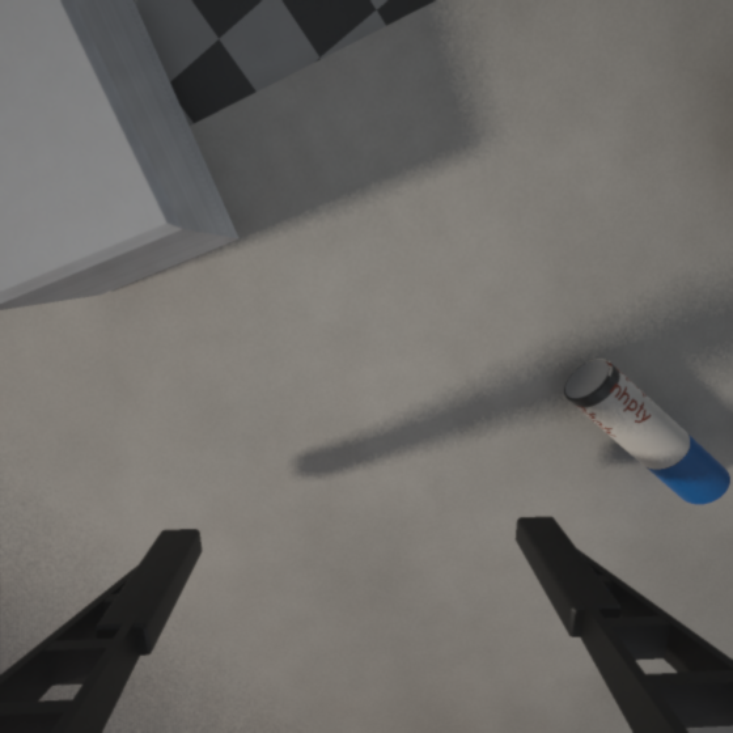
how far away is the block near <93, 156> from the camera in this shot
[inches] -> Approximately 2.6 inches.
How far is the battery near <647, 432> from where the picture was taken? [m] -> That's 0.112 meters.
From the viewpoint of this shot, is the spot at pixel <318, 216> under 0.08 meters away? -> no
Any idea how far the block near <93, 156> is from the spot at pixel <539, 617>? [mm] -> About 170 millimeters apart.
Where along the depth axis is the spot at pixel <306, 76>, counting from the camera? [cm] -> Its depth is about 10.1 centimeters.
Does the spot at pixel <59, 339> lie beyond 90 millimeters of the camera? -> yes
